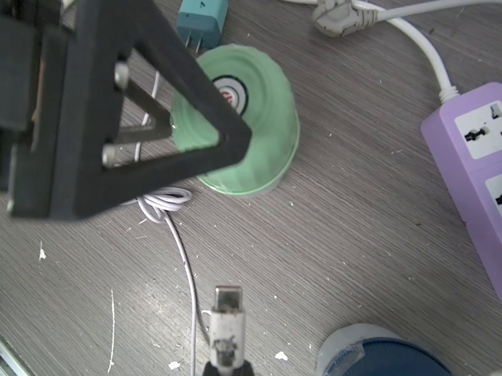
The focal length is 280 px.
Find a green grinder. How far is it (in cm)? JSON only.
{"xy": [245, 74], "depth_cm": 15.6}
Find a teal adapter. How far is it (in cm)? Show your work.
Location: (204, 5)
Opposite edges: (179, 9), (224, 20)
Apparent size = √((224 - 179)² + (20 - 9)²) = 46 px
Actual size ≈ 4.4 cm
Distance from the camera = focal length · actual size / apparent size = 280 · 4.4 / 46 = 26.8 cm
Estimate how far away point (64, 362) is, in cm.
29.9
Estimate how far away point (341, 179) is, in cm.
25.4
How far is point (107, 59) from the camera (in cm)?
7.4
